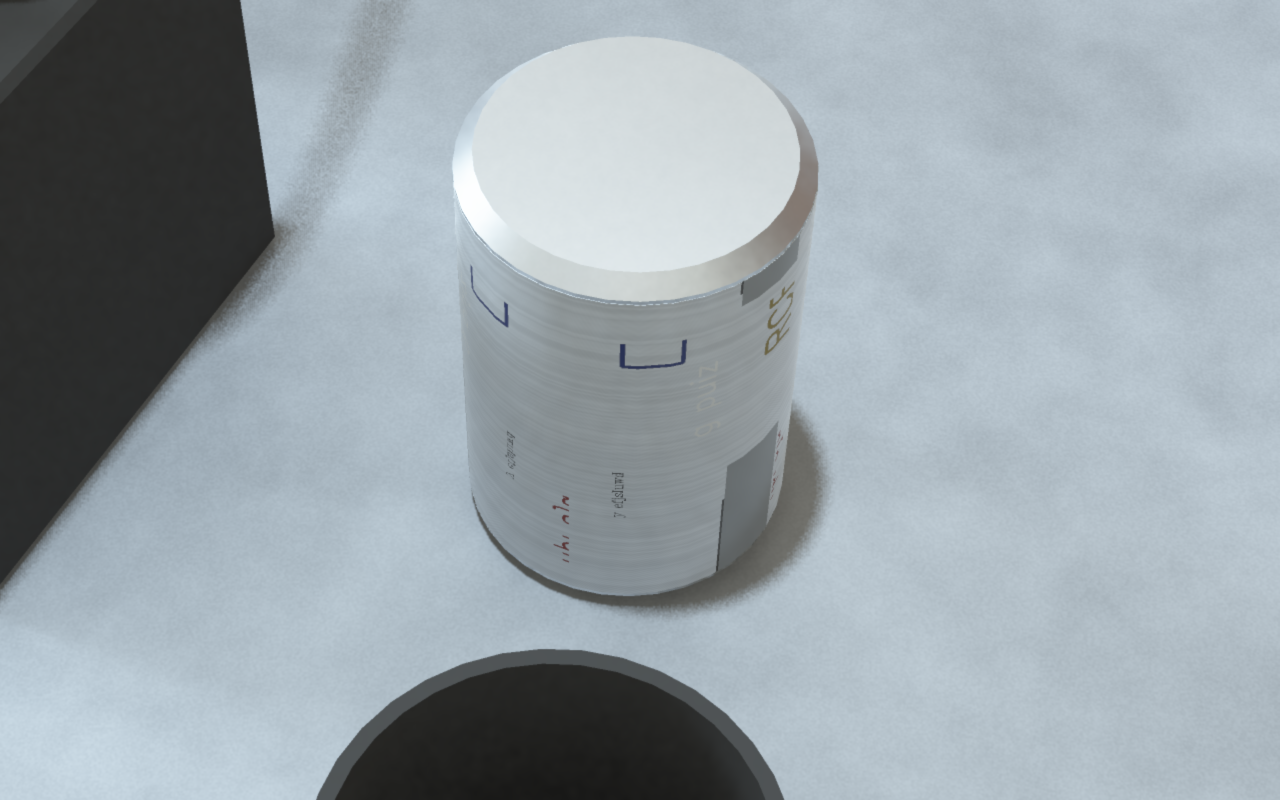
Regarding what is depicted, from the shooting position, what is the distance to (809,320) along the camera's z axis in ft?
1.913

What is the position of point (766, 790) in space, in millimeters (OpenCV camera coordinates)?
(21, 65, 383)

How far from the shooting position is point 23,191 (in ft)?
1.557

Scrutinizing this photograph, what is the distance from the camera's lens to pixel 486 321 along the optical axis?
18.65 inches

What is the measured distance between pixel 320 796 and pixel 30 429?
6.56 inches

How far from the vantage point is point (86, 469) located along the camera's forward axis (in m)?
0.544

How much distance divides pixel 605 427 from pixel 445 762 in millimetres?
91

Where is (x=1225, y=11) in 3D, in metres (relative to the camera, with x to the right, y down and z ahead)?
(0.166, -0.110, 0.659)

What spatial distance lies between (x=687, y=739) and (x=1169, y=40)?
32.7cm

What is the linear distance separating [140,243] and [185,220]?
1.9 cm

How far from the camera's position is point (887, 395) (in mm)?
569

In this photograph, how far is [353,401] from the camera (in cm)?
56.3

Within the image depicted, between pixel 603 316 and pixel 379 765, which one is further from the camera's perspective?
pixel 603 316

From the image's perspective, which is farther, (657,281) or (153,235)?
(153,235)

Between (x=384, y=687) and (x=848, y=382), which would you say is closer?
(x=384, y=687)

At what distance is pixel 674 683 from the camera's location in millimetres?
395

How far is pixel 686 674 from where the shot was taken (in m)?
0.518
